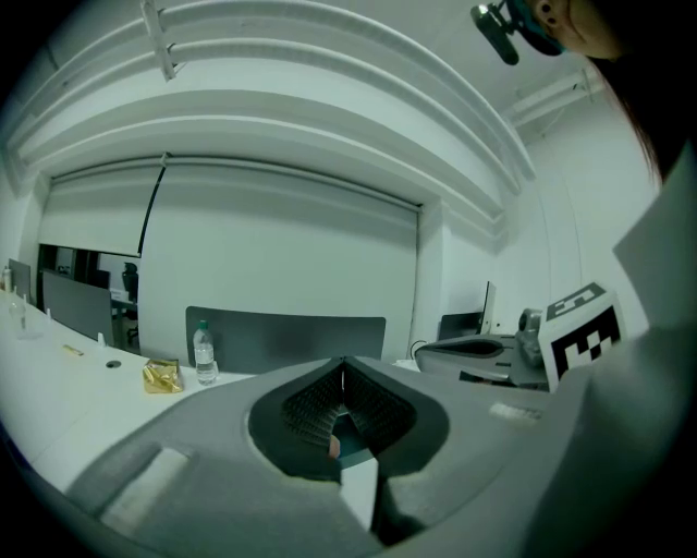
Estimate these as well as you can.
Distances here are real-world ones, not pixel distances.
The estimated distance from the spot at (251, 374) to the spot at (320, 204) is 0.920 m.
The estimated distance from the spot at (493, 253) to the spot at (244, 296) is 2.228 m.
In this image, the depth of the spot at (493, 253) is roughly 1.403 m.
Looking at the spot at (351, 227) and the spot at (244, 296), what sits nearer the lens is the spot at (244, 296).
